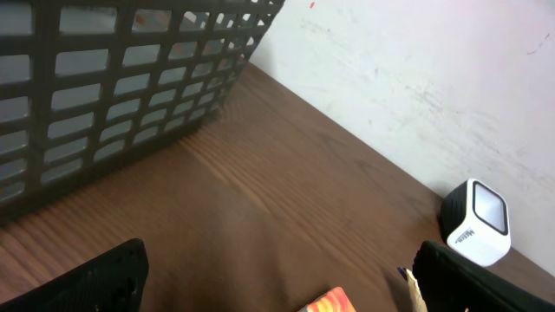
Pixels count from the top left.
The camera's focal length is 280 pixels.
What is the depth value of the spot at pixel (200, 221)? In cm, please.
The spot at pixel (200, 221) sits about 27.3 centimeters away.
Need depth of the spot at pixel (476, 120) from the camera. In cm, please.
51.9 centimeters, roughly.
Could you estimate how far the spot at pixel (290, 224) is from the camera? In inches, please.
The camera is 12.9 inches from the spot at pixel (290, 224).
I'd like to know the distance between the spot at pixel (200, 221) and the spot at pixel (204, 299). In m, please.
Best guess: 0.073 meters.
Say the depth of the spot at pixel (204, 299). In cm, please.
I'd estimate 22.3 centimeters.
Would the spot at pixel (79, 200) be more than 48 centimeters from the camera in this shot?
no
